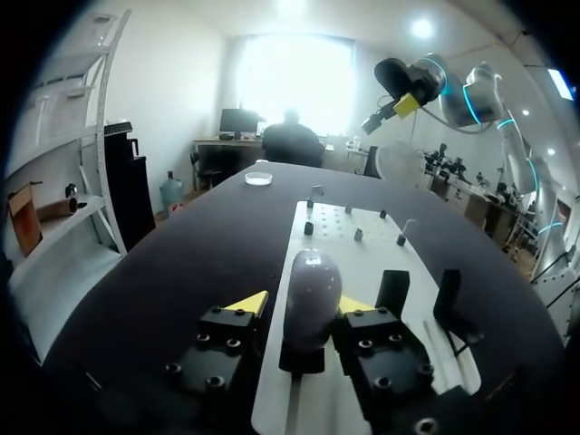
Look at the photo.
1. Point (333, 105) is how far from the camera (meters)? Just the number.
2.273
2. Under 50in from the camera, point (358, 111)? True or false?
false
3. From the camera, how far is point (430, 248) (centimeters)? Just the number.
22.4
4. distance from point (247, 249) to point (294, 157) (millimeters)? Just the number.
1507
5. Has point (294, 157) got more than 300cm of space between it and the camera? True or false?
false
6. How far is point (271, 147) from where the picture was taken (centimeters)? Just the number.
158.7
